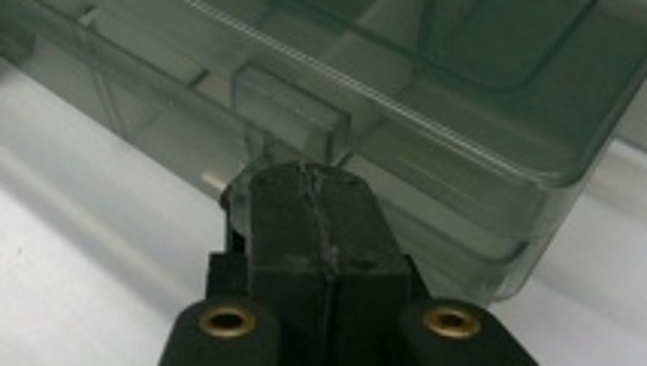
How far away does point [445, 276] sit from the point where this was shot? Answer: 9.8 cm
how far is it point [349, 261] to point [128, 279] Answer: 8.5 cm
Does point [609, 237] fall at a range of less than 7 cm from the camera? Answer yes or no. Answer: no
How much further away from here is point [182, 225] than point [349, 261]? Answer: 7.9 cm
